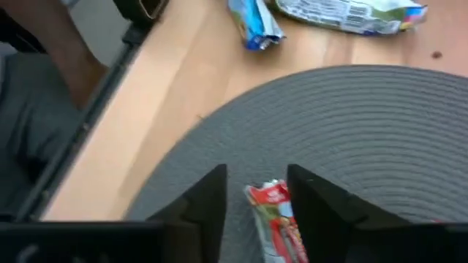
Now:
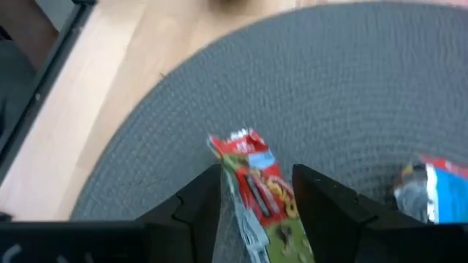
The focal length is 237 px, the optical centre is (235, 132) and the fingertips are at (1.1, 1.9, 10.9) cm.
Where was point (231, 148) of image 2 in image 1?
[264, 196]
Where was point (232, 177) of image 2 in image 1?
[263, 222]
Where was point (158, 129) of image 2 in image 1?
[195, 167]
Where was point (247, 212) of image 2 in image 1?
[277, 257]
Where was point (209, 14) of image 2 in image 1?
[243, 64]
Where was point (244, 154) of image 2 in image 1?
[276, 203]
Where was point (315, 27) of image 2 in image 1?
[340, 85]
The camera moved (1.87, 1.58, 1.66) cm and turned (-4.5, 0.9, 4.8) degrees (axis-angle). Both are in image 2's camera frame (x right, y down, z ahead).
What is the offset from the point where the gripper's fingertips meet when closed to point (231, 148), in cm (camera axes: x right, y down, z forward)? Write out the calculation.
In image 1: (264, 196)
Lens distortion: small
With the camera's turn undone = (264, 196) rotated by (4.5, -0.9, -4.8) degrees = (264, 174)
Disparity in x = 264 − 231 = 33 px
Pixels from centre = 264 − 235 = 29 px
Depth = (focal length × move right − pixels from centre × move ahead) / disparity = (237 × 1.87 − 29 × 1.66) / 33 = (443.19 − 48.14) / 33 = 395.05 / 33 = 12.0 cm
Right of the camera = (x − centre x) × depth / focal length = (231 − 235) × 12.0 / 237 = -0.2 cm
Down from the camera = (y − centre y) × depth / focal length = (148 − 132) × 12.0 / 237 = 0.8 cm
From the fingertips = (right, down, depth) − fingertips = (-0.2, 0.8, 12.0) − (1.1, 1.9, 10.9) = (-1.3, -1.1, 1.1) cm
Between the fingers? maybe
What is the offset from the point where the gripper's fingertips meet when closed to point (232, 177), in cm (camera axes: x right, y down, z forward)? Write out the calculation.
In image 1: (263, 222)
Lens distortion: small
With the camera's turn undone = (263, 222) rotated by (4.5, -0.9, -4.8) degrees = (265, 199)
Disparity in x = 265 − 232 = 33 px
Pixels from centre = 265 − 235 = 30 px
Depth = (focal length × move right − pixels from centre × move ahead) / disparity = (237 × 1.87 − 30 × 1.66) / 33 = (443.19 − 49.8) / 33 = 393.39 / 33 = 11.9 cm
Right of the camera = (x − centre x) × depth / focal length = (232 − 235) × 11.9 / 237 = -0.2 cm
Down from the camera = (y − centre y) × depth / focal length = (177 − 132) × 11.9 / 237 = 2.3 cm
From the fingertips = (right, down, depth) − fingertips = (-0.2, 2.3, 11.9) − (1.1, 1.9, 10.9) = (-1.3, 0.4, 1.0) cm
Between the fingers? maybe
